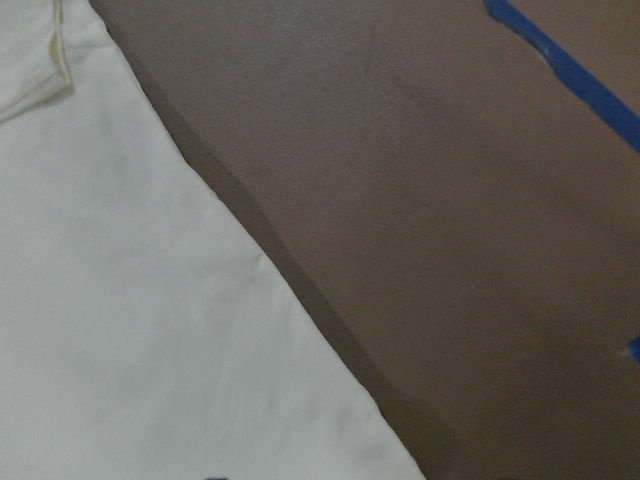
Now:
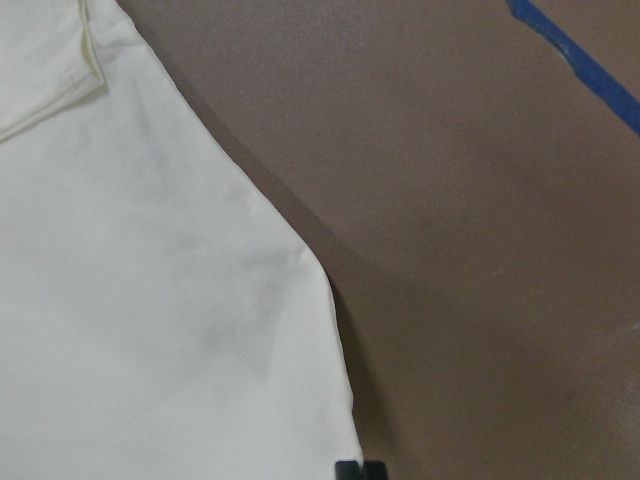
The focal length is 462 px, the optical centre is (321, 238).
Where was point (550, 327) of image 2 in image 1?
[528, 352]
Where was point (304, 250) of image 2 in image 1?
[262, 259]
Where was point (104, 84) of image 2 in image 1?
[70, 85]
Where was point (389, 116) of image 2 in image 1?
[357, 118]
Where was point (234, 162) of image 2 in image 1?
[194, 165]
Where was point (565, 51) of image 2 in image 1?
[544, 52]
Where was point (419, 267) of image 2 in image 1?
[383, 280]
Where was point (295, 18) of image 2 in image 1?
[265, 20]
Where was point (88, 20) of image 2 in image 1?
[61, 22]
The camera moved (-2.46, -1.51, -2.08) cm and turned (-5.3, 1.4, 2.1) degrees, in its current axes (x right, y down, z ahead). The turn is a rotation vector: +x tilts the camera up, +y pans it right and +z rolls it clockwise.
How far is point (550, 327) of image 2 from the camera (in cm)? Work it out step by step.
Match in image 1: (528, 352)
Lens distortion: small
With the camera's turn undone = (528, 352) rotated by (5.3, -1.4, -2.1) degrees = (514, 299)
Parallax in x = 514 - 550 = -36 px
Pixels from centre = 514 - 321 = 193 px
Depth = (focal length · move right - pixels from centre · move ahead) / parallax = (462 · (-2.46) - 193 · (-2.08)) / (-36) = (-1136.52 - (-401.44)) / (-36) = -735.08 / (-36) = 20.4 cm
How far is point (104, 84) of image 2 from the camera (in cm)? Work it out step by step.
Match in image 1: (70, 85)
Lens distortion: small
With the camera's turn undone = (70, 85) rotated by (5.3, -1.4, -2.1) degrees = (39, 44)
Parallax in x = 39 - 104 = -65 px
Pixels from centre = 39 - 321 = -282 px
Depth = (focal length · move right - pixels from centre · move ahead) / parallax = (462 · (-2.46) - (-282) · (-2.08)) / (-65) = (-1136.52 - 586.56) / (-65) = -1723.08 / (-65) = 26.5 cm
